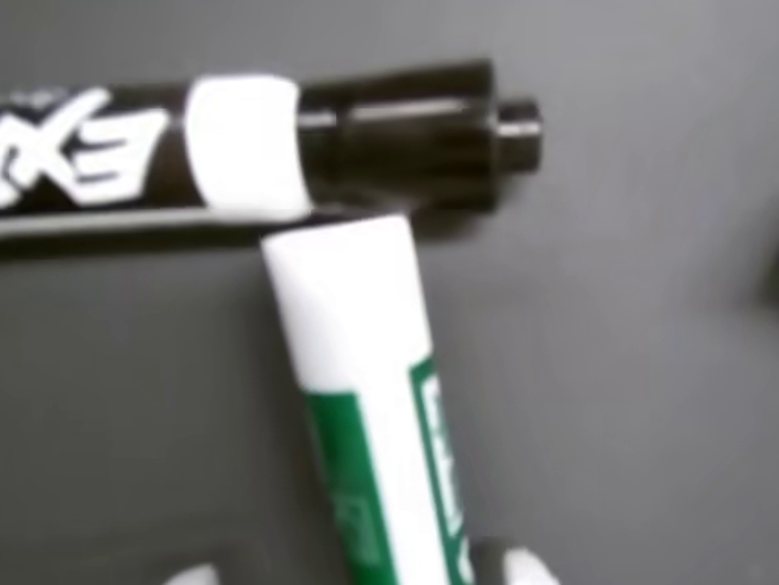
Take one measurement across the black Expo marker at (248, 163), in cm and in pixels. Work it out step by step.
Actual size ≈ 1.7 cm
Endpoints: (244, 76), (252, 222)
Size in the image = √((252 - 244)² + (222 - 76)²) = 146 px
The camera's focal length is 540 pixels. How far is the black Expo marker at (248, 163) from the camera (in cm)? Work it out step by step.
Distance = focal length × actual size / size in the image = 540 × 1.7 / 146 = 6.3 cm
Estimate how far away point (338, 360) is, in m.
0.065
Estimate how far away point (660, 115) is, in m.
0.073
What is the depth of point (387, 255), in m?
0.064
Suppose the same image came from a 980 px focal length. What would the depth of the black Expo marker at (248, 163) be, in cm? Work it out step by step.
Distance = focal length × actual size / size in the image = 980 × 1.7 / 146 = 11.4 cm
